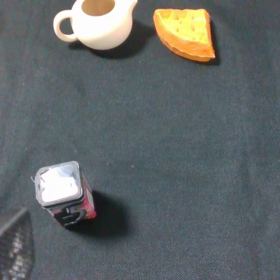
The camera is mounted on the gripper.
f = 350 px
[INFO] depth at the waffle wedge at (185, 33): 49.8 centimetres
[INFO] estimated depth of pixel (202, 139): 45.0 centimetres
[INFO] pixel (0, 205) range from camera: 42.2 centimetres
[INFO] camera depth of pixel (125, 133): 46.2 centimetres
[INFO] camera depth of pixel (213, 98): 47.9 centimetres
[INFO] pixel (132, 213) depth: 40.8 centimetres
[INFO] Distance (the waffle wedge at (185, 33), pixel (0, 205)): 32.6 centimetres
